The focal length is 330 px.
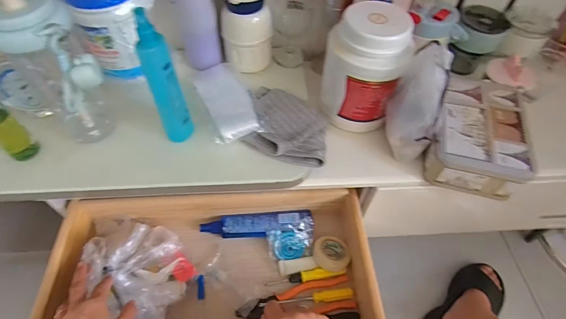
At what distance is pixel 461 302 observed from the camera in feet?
2.322

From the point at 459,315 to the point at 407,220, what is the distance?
0.275 m

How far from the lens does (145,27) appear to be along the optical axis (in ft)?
1.206

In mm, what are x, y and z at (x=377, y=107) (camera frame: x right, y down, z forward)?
(153, -85, 524)

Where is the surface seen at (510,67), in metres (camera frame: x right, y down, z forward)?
(0.399, -0.163, 0.568)

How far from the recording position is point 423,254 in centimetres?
91.0

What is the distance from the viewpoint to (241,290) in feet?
1.835

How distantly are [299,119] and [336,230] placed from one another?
240 mm

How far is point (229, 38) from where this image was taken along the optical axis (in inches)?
22.59

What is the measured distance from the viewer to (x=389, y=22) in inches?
17.67

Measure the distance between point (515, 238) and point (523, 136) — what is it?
1.832 feet

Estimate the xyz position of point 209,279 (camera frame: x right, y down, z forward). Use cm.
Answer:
(-12.9, 20.8, 57.7)

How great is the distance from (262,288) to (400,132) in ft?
1.130

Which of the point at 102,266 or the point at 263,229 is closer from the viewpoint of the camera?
the point at 102,266

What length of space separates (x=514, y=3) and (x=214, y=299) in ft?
2.542

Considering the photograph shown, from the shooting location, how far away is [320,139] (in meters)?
0.530

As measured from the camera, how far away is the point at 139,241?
54.8 cm

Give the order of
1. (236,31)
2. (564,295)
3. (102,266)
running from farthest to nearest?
(564,295)
(236,31)
(102,266)

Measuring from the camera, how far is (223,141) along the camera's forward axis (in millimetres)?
499

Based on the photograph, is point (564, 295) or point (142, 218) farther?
point (564, 295)

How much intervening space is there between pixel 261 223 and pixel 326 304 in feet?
0.576

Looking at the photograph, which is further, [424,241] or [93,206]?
[424,241]

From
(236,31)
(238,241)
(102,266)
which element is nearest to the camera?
(102,266)
